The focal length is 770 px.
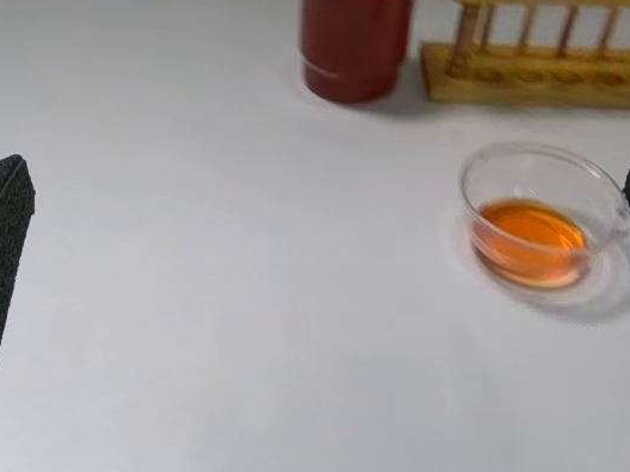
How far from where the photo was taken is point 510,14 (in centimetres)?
62.3

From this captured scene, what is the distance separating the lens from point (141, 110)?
51.1 cm

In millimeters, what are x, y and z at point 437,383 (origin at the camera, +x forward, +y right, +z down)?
(368, 57, 69)

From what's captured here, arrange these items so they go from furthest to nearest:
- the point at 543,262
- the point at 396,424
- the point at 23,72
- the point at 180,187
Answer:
the point at 23,72
the point at 180,187
the point at 543,262
the point at 396,424

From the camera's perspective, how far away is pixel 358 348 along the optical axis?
0.380 meters

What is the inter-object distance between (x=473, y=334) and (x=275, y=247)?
4.52 inches

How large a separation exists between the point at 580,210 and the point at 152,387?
264 millimetres

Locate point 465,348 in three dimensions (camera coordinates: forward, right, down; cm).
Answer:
(38.3, 7.3, 5.4)

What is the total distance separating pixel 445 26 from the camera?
0.616 m

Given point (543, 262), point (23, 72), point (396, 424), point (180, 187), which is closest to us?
point (396, 424)

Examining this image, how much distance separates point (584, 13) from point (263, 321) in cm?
41.1

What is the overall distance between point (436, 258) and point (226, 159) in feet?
0.475

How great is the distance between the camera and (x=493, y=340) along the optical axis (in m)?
0.387

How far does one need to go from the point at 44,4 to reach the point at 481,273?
0.429m

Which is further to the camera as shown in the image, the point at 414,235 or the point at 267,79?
the point at 267,79

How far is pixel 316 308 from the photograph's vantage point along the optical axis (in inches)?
15.60

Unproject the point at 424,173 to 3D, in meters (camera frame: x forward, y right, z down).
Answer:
(0.476, 0.066, -0.039)

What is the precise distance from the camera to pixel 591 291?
0.415m

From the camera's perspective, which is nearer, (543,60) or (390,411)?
(390,411)

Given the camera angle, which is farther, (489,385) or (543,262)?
(543,262)

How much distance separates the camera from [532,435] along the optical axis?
1.150ft

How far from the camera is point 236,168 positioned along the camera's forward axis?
47.0 cm

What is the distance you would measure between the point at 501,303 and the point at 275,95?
0.221 meters
